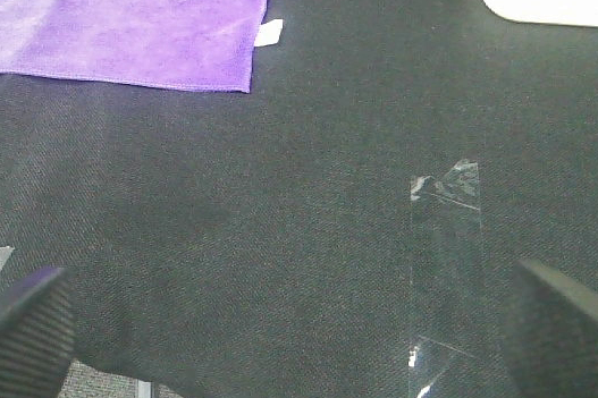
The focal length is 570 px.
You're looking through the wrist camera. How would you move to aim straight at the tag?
0.4 centimetres left, 0.4 centimetres up
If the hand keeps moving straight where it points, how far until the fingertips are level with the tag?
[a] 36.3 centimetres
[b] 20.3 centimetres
[a]
